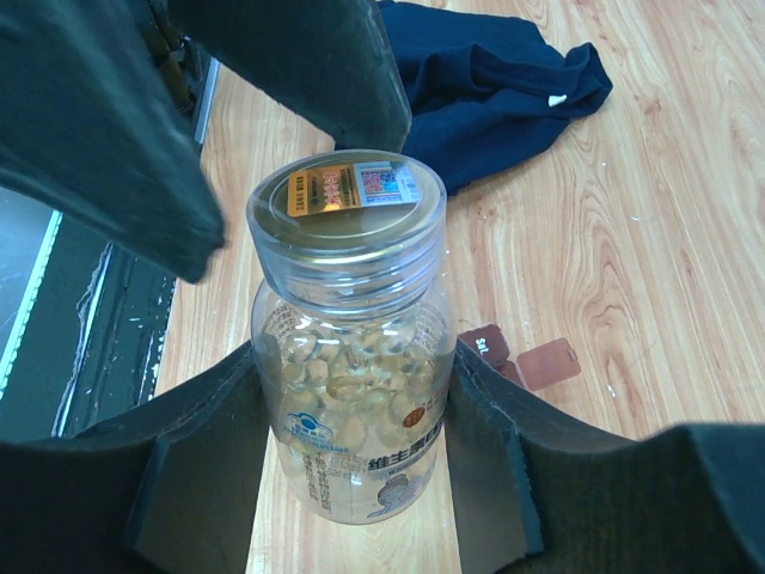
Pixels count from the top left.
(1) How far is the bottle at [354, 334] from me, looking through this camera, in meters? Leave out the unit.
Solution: 0.093
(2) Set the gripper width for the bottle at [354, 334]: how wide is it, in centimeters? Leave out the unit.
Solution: 4.6
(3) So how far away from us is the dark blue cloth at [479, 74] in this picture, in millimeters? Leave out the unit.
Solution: 404
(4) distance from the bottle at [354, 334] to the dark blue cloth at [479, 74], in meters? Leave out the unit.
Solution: 0.378
